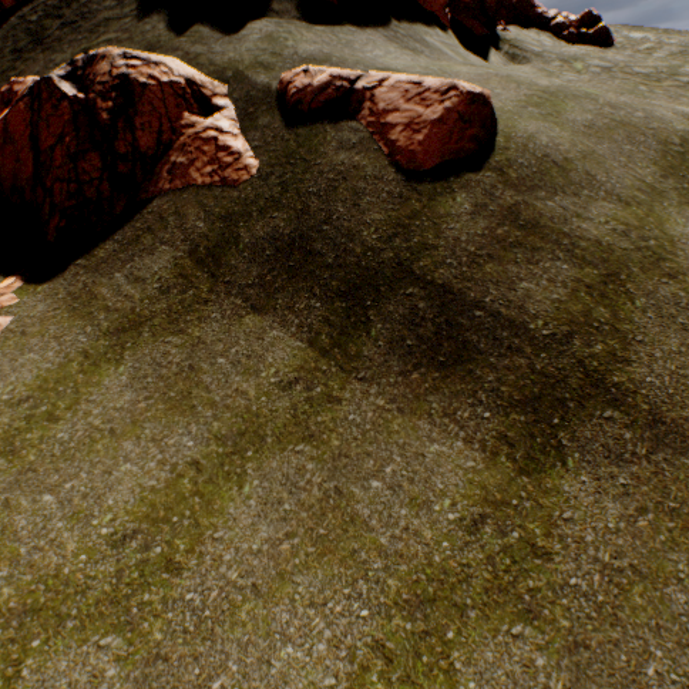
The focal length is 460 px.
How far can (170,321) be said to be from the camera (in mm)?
8006

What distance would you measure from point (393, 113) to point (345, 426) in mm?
6842

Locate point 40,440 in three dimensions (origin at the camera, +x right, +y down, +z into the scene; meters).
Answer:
(-4.45, 1.40, 6.39)

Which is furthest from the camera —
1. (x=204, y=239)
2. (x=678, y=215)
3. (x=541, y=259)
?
(x=678, y=215)

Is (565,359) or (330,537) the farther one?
(565,359)

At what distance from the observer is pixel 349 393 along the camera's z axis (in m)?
7.06

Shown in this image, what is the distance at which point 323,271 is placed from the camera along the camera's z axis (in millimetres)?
8211

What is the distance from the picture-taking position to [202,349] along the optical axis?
761 centimetres

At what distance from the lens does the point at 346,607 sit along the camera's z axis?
5.26 meters

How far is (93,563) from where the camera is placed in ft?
17.4

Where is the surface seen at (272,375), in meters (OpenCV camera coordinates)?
(-1.18, 0.47, 7.28)

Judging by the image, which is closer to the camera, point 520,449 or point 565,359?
point 520,449

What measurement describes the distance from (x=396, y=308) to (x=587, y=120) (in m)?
8.04

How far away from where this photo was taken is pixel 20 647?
4649 mm

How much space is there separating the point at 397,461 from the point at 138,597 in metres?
3.50

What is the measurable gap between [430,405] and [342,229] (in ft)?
12.1

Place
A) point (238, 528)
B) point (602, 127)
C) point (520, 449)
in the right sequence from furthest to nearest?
point (602, 127) > point (520, 449) > point (238, 528)

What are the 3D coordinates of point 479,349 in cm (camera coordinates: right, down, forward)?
(203, 5, 724)

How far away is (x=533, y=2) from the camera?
2580 centimetres

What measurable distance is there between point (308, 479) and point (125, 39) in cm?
1446

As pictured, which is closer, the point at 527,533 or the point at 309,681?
the point at 309,681

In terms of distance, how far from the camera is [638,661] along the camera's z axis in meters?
5.14

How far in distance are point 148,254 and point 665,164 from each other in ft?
38.3
